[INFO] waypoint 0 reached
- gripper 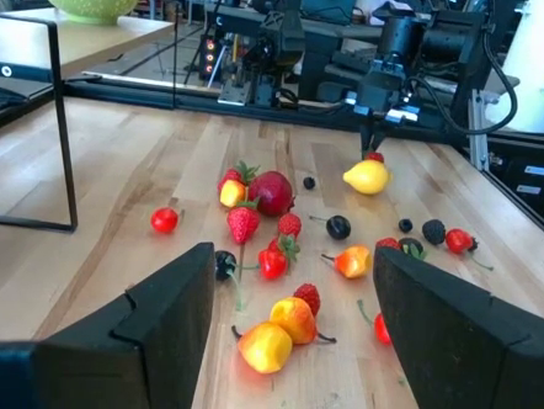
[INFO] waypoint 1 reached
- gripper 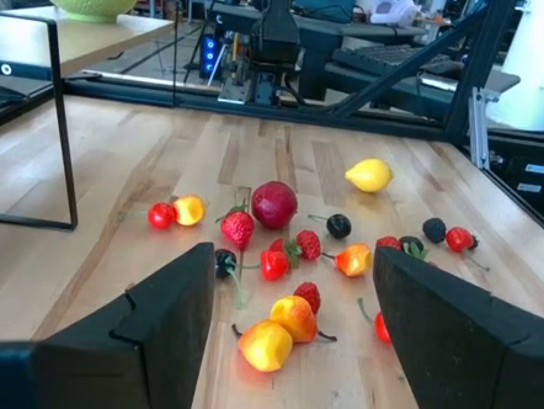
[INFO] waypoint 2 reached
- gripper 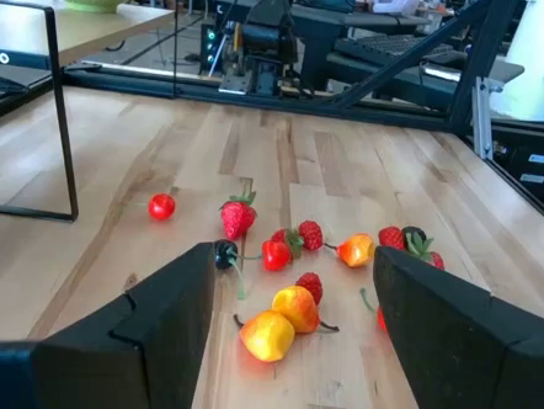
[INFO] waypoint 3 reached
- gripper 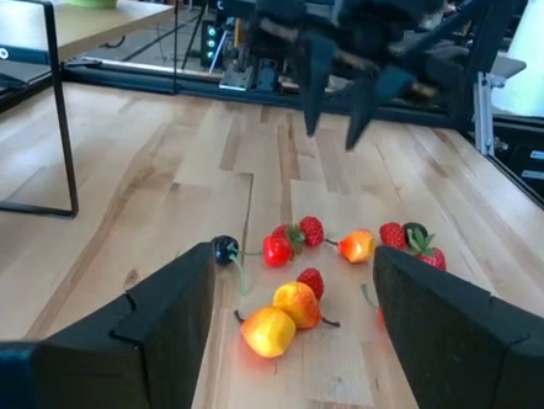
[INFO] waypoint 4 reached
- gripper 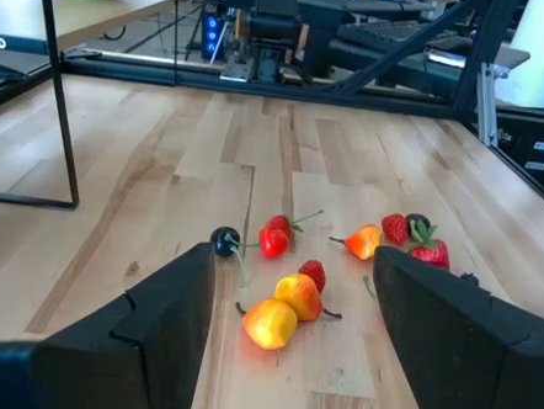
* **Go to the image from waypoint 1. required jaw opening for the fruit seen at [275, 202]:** 5 cm
